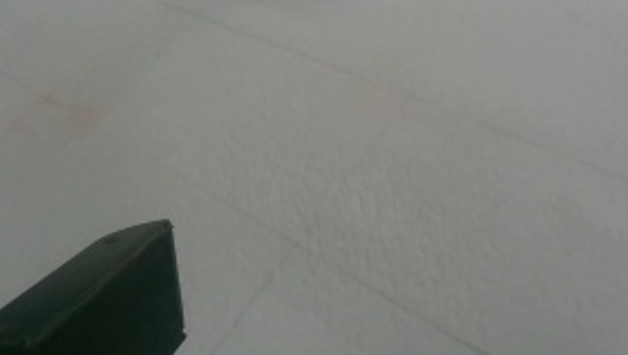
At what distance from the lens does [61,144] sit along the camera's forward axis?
0.910 ft

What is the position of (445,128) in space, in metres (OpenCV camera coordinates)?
(0.062, -0.023, 0.223)

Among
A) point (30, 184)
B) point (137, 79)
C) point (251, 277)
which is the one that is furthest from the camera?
point (137, 79)

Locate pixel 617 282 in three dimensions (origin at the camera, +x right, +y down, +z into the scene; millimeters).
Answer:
(113, 39, 166)

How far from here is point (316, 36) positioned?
279mm

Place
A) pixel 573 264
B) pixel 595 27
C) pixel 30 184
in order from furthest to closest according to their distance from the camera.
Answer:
pixel 30 184, pixel 595 27, pixel 573 264

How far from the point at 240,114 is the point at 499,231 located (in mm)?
142

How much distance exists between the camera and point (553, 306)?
0.17 metres

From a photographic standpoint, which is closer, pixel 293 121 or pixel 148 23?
pixel 293 121

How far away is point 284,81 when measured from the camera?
264 mm

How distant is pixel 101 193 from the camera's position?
0.25m

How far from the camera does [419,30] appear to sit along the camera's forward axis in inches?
10.37

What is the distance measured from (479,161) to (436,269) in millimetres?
55

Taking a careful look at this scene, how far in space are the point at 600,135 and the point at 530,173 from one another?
0.04m

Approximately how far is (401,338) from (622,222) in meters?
0.10

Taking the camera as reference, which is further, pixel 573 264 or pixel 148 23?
pixel 148 23

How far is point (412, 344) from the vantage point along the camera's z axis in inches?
6.81

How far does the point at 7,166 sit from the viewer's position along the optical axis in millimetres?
277

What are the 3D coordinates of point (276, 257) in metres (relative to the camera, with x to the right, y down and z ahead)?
(-0.015, 0.034, 0.208)

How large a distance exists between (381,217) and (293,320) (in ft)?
0.18

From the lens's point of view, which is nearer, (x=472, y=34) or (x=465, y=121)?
(x=465, y=121)

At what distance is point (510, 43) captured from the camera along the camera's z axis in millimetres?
243

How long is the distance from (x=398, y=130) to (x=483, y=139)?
1.56 inches
